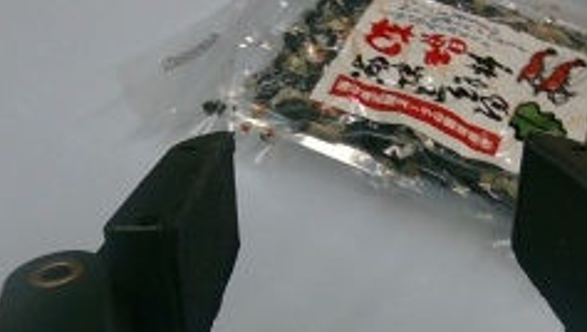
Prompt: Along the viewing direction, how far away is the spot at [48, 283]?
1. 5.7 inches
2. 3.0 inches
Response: 2.

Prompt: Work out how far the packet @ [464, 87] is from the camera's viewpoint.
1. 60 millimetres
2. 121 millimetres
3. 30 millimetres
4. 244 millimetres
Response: 4.

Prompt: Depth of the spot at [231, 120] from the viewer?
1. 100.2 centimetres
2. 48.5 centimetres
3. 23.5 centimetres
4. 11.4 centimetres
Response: 3.

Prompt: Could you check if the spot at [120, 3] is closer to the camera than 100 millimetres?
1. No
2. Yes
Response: 1.

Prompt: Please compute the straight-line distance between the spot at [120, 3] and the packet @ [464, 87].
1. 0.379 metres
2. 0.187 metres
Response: 2.

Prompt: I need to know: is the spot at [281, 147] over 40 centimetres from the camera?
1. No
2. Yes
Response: 1.

